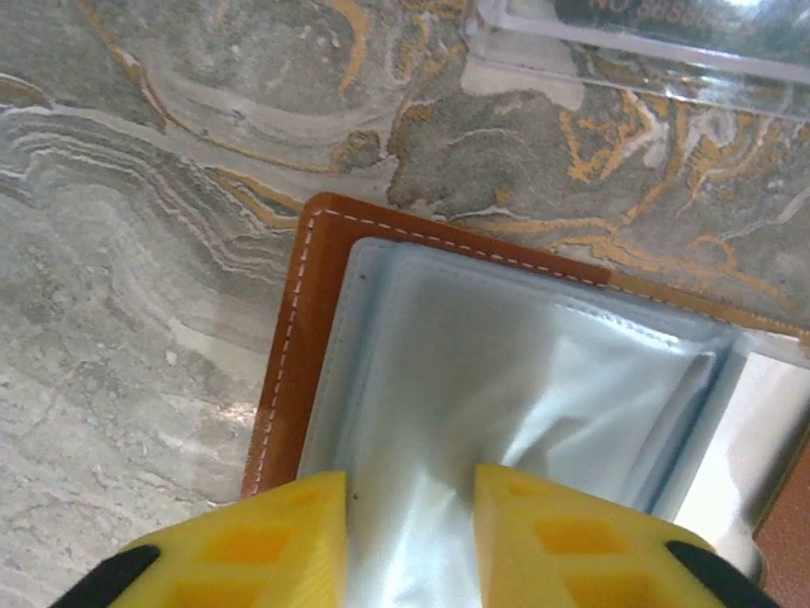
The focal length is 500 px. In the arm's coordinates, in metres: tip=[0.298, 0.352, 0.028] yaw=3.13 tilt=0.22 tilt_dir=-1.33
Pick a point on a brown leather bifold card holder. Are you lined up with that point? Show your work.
Brown leather bifold card holder: pixel (344, 231)
Where the gripper would land: (412, 489)
Error right in the picture ~ -0.013 m
Error up in the picture ~ 0.049 m
Picture right, in the arm's axes = (cos(yaw), sin(yaw)) = (cos(3.13), sin(3.13)) = (-1.000, 0.012)
Picture up, in the arm's axes = (-sin(yaw), cos(yaw)) = (-0.012, -1.000)
Move = error right * picture right + error up * picture up = -0.013 * (-1.000, 0.012) + 0.049 * (-0.012, -1.000) = (0.012, -0.049) m
New position = tip + move = (0.298, 0.352) + (0.012, -0.049) = (0.310, 0.303) m
Distance to move = sqrt(0.012**2 + (-0.049)**2) = 0.050 m
Lined up (within 0.02 m)? 0.050 >= 0.02, so no
